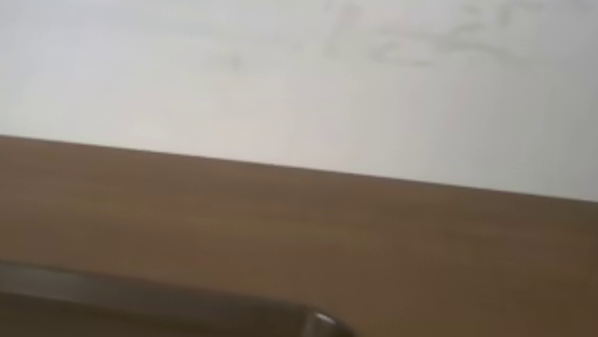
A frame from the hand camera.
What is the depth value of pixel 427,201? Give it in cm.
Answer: 60.4 centimetres
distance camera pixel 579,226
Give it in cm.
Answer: 59.2 centimetres
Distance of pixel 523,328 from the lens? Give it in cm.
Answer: 43.6 centimetres
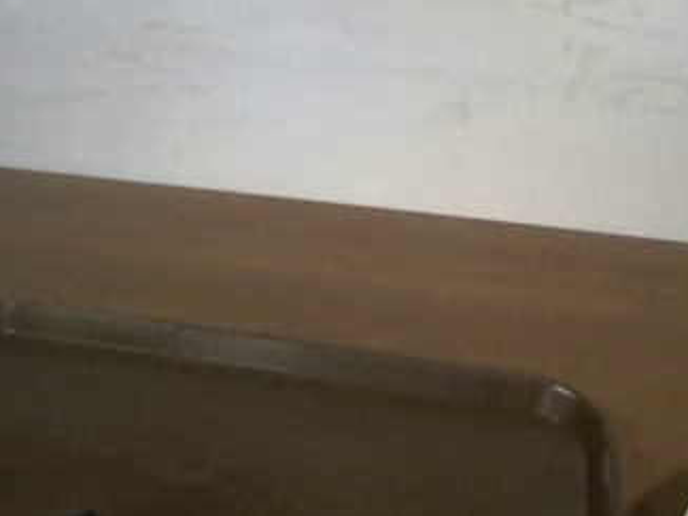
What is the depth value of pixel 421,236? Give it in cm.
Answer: 59.0 centimetres
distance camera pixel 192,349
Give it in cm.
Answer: 43.1 centimetres
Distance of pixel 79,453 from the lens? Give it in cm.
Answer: 35.7 centimetres
